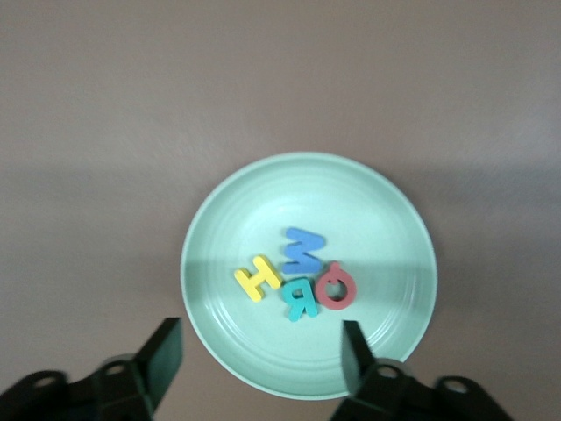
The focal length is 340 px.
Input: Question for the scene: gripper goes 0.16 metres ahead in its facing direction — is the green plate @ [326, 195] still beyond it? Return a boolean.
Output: False
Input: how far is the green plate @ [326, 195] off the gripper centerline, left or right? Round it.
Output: 4 centimetres right
